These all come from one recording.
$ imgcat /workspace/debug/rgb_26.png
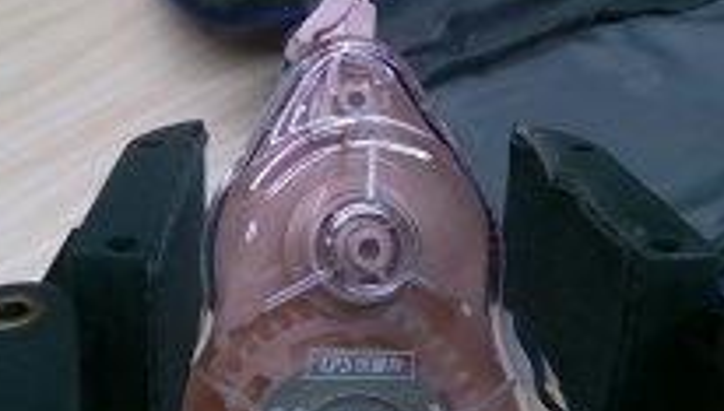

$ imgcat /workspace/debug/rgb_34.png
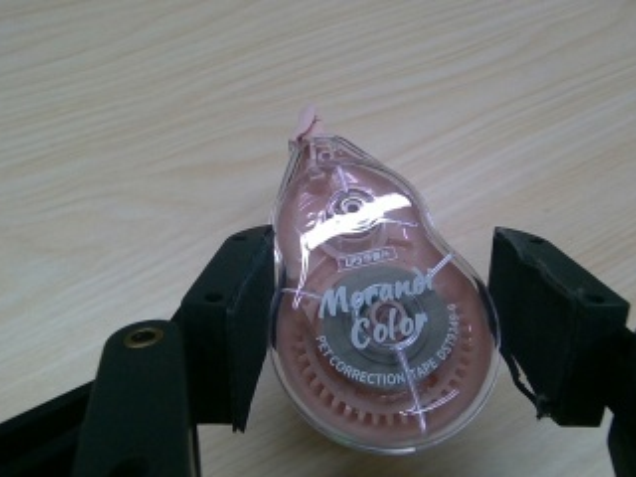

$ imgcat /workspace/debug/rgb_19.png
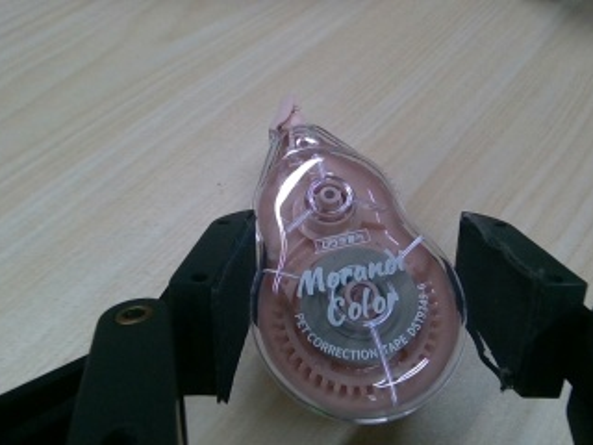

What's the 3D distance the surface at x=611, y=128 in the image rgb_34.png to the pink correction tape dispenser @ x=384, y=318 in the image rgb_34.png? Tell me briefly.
169 millimeters or so.
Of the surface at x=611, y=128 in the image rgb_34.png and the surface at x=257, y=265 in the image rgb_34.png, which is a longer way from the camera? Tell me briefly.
I'd go with the surface at x=611, y=128 in the image rgb_34.png.
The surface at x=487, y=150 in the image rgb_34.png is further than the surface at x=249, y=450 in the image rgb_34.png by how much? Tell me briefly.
Around 61 millimeters deeper.
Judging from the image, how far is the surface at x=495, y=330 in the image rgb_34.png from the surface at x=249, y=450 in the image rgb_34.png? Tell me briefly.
Roughly 72 millimeters in a straight line.
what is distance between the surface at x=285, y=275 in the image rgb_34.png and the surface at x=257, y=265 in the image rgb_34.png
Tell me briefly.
The distance is about 9 millimeters.
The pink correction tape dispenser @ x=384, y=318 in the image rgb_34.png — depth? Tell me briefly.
Approximately 78 millimeters.
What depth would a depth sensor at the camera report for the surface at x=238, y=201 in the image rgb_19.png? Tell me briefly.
It's roughly 145 millimeters from the lens.
